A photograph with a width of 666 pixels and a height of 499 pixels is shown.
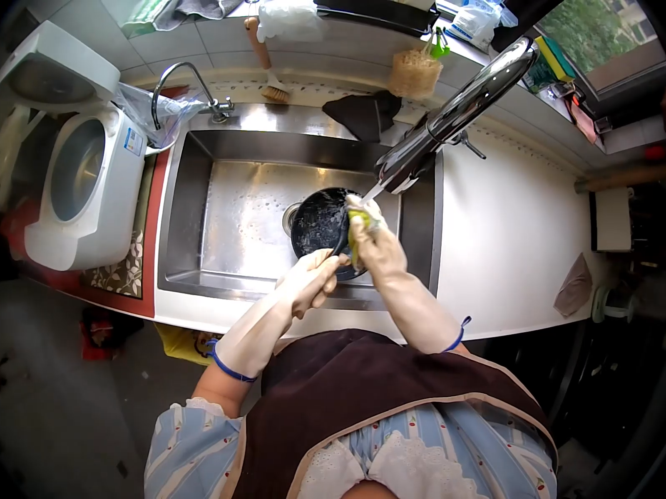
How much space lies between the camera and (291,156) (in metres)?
0.92

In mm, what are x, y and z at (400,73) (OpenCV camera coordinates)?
(124, -324, 379)

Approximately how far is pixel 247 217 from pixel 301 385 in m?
0.57

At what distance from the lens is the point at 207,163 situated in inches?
26.65

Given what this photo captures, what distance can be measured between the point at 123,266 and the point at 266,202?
0.44m

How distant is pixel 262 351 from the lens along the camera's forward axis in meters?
0.36

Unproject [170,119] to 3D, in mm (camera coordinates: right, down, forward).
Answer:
(-344, -274, 411)

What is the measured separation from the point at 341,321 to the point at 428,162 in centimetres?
35.7

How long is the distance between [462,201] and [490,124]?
0.895 ft

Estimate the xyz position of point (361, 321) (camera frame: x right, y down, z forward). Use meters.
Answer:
(0.056, 0.144, 0.496)

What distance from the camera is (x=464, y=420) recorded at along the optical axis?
0.677ft

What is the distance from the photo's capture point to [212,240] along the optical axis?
0.70 metres

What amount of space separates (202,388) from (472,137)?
2.767 feet

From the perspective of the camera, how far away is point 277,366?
0.40 metres

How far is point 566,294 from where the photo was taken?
617mm

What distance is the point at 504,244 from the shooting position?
1.997ft

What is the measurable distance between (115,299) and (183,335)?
249mm

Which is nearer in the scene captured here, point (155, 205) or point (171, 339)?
point (155, 205)

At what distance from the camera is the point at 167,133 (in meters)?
0.43
